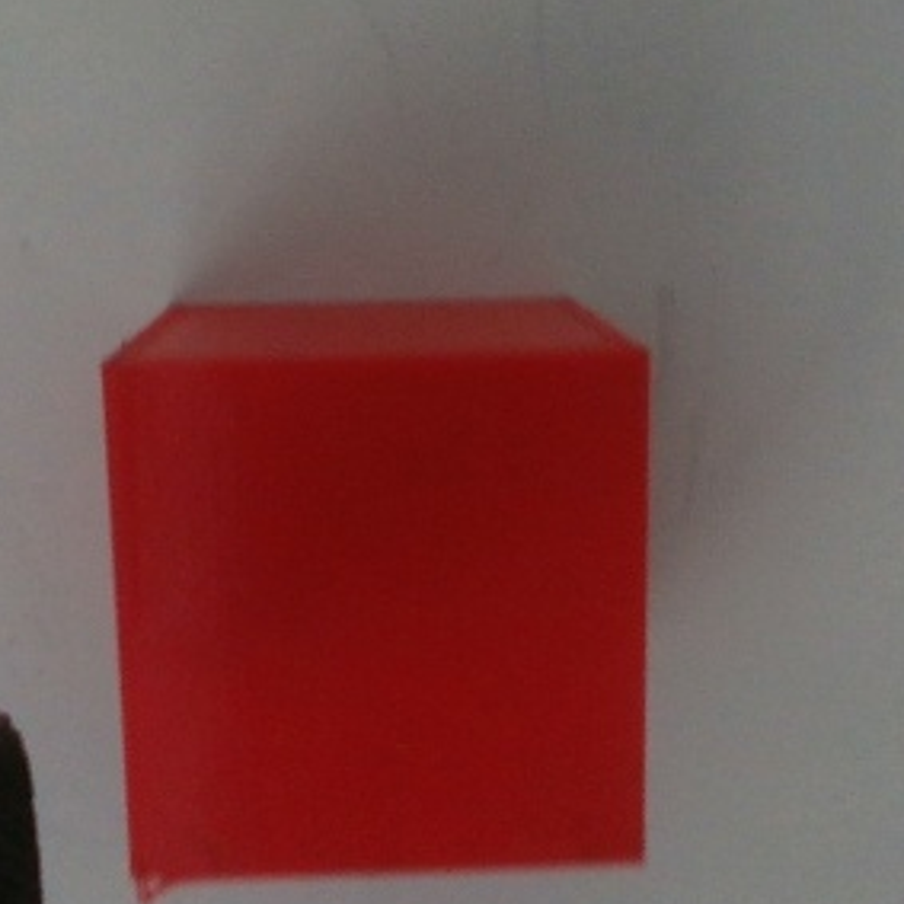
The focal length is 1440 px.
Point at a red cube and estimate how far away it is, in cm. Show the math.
Location: (381, 605)
Edges: (117, 606), (647, 576)
Span in the image = sqrt((647 - 117)^2 + (606 - 576)^2) = 531 px
Physical span ≈ 4.7 cm
Distance from the camera = focal length * physical span / span in the image = 1440 * 4.7 / 531 = 12.7 cm
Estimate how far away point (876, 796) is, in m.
0.19
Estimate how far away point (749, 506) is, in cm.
17.9
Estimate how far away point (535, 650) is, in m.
0.13
